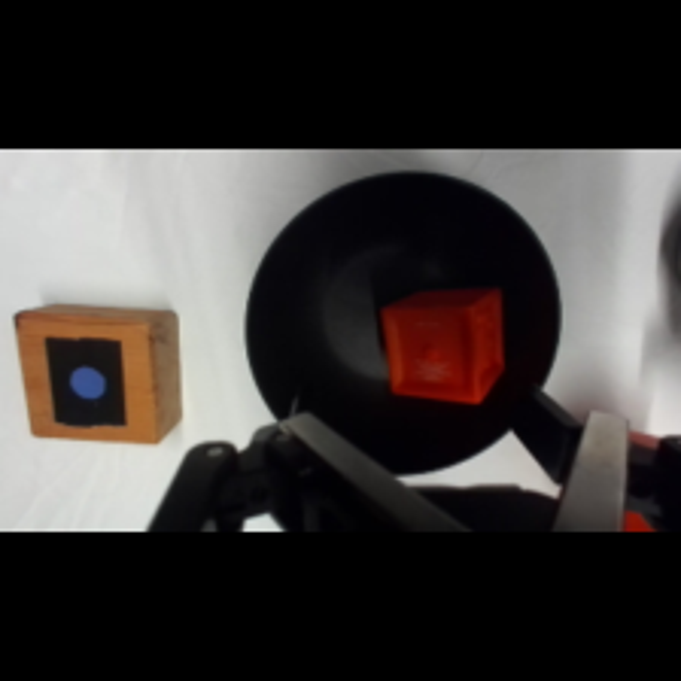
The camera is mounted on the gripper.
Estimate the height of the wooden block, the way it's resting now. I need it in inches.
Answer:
1.5
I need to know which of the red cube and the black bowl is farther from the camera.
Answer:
black bowl
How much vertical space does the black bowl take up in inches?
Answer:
2.4
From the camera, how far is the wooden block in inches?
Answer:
9.5
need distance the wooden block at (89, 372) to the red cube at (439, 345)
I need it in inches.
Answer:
8.8
